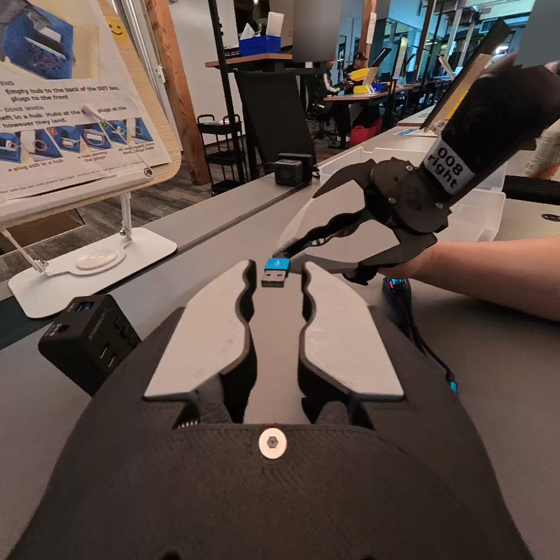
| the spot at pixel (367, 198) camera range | 19.4 centimeters |
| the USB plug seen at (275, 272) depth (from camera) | 13.3 centimeters |
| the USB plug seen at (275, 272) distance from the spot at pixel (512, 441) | 23.2 centimeters |
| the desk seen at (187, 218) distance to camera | 54.2 centimeters |
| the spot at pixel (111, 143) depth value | 31.0 centimeters |
